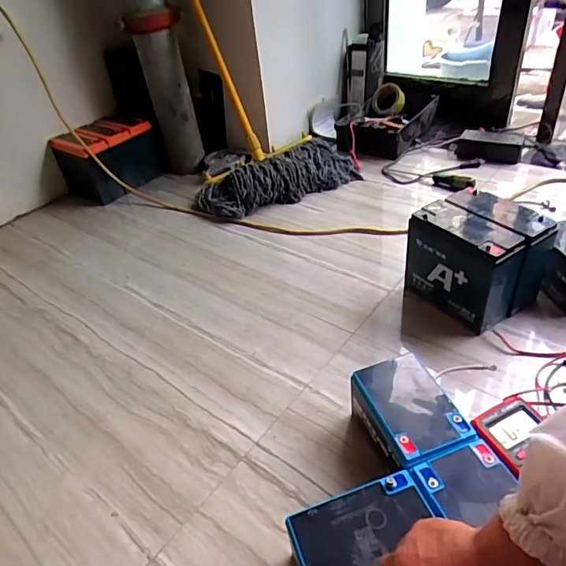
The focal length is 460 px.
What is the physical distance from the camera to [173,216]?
4.070 feet

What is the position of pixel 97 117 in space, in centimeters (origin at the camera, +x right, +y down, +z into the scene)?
(-58.2, -51.7, 145.6)

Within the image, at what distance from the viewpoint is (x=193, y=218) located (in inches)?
47.41

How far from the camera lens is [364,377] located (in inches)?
24.68

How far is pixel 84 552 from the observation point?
0.59 meters

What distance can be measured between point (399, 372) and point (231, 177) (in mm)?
761

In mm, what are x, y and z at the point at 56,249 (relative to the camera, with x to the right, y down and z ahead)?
(-578, -86, 1186)

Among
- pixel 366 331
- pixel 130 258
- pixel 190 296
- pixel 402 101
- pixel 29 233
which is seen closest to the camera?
pixel 366 331

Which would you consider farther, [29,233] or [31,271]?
[29,233]

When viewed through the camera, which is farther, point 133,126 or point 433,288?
point 133,126

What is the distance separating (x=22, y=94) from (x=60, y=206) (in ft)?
1.03

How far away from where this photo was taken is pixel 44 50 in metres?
1.29

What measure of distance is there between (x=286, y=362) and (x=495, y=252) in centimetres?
37.6

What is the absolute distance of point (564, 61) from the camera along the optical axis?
1.05 m

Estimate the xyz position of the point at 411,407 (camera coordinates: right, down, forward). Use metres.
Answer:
(0.161, 0.157, 0.585)

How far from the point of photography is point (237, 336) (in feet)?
2.81

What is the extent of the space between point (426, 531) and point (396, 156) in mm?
1121

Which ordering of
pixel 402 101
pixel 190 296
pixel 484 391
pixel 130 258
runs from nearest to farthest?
pixel 484 391
pixel 190 296
pixel 130 258
pixel 402 101

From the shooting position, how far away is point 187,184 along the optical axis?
4.509 feet

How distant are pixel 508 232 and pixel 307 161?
0.60m

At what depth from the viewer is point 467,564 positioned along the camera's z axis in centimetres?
35.4

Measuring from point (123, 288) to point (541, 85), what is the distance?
224.5 cm

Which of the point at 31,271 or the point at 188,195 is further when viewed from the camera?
the point at 188,195
